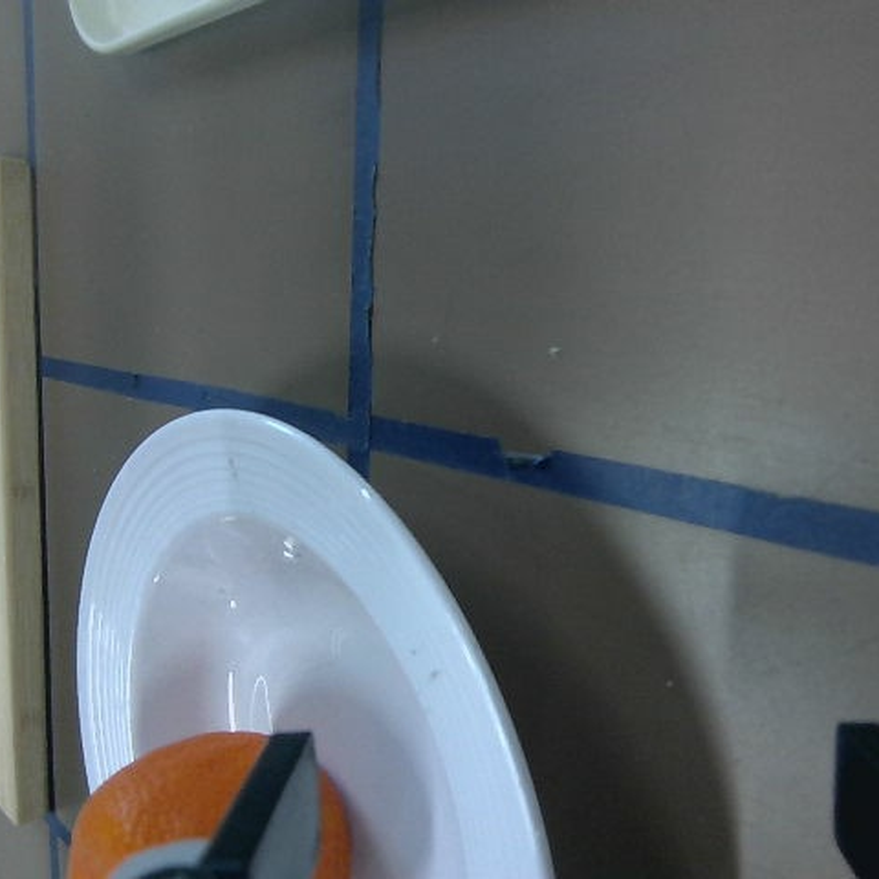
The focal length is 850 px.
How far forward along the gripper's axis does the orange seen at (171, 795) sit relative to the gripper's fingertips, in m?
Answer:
0.060 m along the approach axis.
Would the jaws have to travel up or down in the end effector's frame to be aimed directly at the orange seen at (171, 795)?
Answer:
In the tool frame, the vertical direction toward the orange seen at (171, 795) is down.
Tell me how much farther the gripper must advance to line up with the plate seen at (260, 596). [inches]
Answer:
Roughly 3.9 in ahead of the tips.
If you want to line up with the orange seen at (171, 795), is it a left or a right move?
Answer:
Left for the orange seen at (171, 795).
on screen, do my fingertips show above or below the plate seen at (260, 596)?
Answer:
The fingertips appear below the plate seen at (260, 596) in the 2D image.
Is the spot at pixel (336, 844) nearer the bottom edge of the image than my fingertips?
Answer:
Yes.
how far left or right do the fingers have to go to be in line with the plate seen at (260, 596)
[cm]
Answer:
8.7 cm to the left to line up with the plate seen at (260, 596).
